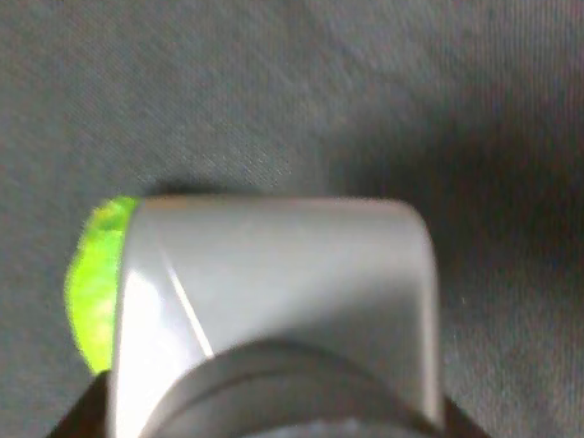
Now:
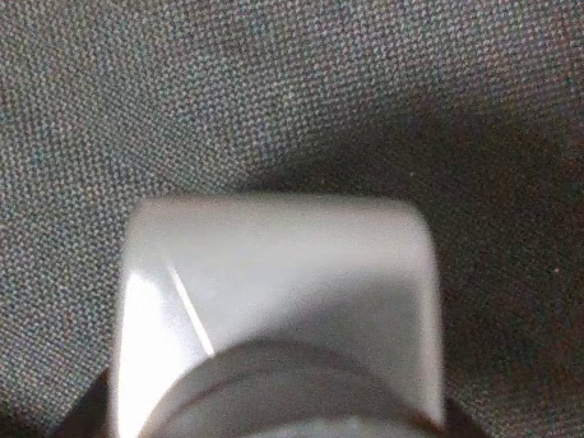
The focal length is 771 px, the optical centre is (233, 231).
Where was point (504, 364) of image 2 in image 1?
out of view
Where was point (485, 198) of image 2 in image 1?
out of view
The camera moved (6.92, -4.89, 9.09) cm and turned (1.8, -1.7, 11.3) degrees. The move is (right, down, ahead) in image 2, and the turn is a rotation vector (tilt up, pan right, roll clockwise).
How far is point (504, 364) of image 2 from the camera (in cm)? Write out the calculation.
Match in image 1: out of view, so can't triangulate
Estimated depth ≈ 18.6 cm
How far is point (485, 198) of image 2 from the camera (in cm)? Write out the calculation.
Match in image 1: out of view, so can't triangulate
Estimated depth ≈ 18.7 cm
